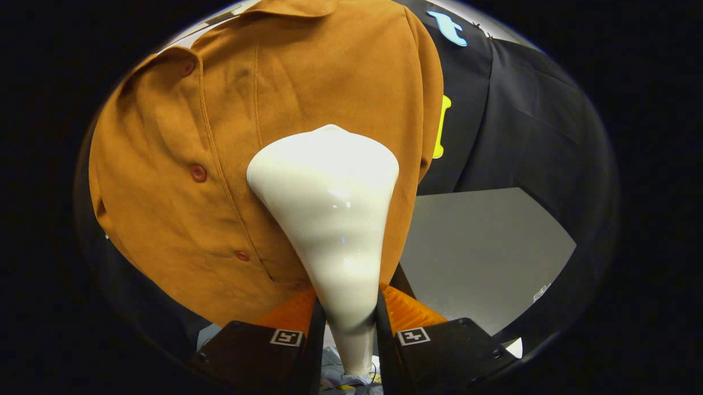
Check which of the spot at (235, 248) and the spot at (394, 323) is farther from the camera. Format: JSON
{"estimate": "spot at (235, 248)"}

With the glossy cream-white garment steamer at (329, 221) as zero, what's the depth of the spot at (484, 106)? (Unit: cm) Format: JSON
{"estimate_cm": 52.1}

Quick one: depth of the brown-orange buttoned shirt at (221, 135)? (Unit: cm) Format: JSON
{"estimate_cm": 9.9}

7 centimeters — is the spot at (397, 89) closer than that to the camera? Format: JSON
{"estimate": false}

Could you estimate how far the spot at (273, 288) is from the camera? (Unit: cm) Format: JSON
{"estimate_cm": 17.8}

